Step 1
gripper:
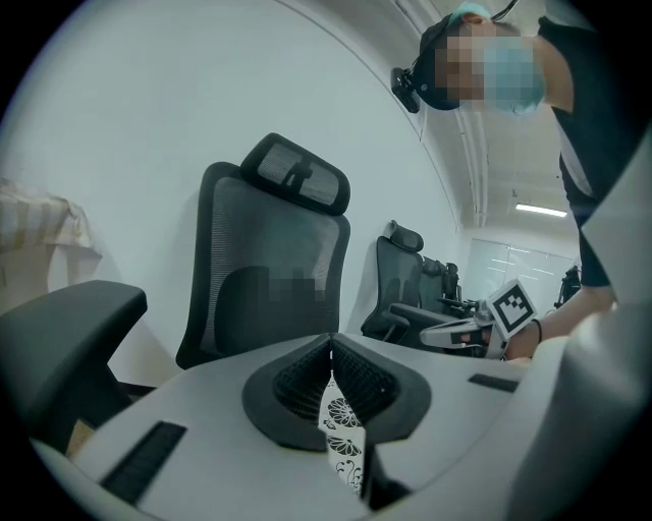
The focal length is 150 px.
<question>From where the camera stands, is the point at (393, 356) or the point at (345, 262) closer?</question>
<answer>point at (393, 356)</answer>
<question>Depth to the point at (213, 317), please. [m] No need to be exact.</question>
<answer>0.29</answer>
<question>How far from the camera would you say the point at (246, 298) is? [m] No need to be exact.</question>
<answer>0.35</answer>
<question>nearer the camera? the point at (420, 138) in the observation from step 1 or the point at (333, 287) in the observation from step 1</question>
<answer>point at (333, 287) in the observation from step 1</answer>
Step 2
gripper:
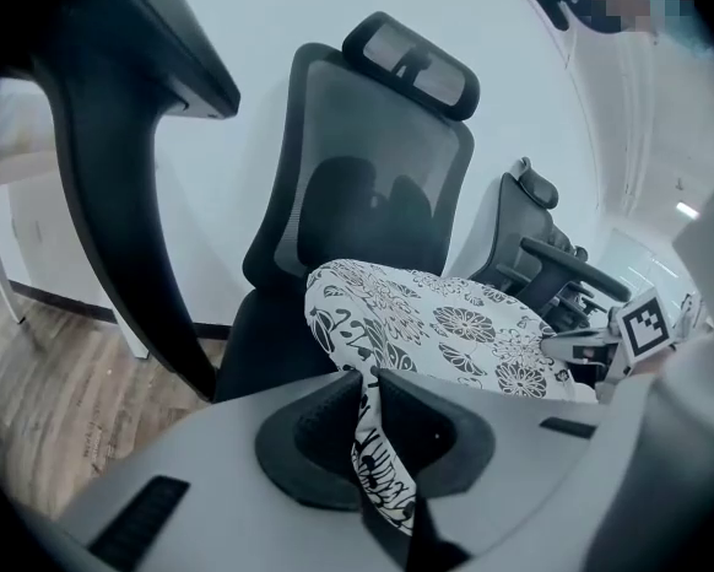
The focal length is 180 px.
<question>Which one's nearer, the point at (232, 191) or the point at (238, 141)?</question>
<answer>point at (238, 141)</answer>
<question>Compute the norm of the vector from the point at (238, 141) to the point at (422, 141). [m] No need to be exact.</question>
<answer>0.46</answer>
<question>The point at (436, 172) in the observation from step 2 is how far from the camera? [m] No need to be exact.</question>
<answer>0.41</answer>
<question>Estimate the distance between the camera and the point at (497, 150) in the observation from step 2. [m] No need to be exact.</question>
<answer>0.55</answer>
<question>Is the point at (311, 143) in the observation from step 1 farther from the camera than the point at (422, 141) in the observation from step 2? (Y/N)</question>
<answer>Y</answer>
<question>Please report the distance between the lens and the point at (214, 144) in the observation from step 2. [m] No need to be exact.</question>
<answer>0.33</answer>
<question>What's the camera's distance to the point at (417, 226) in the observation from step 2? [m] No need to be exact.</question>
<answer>0.42</answer>
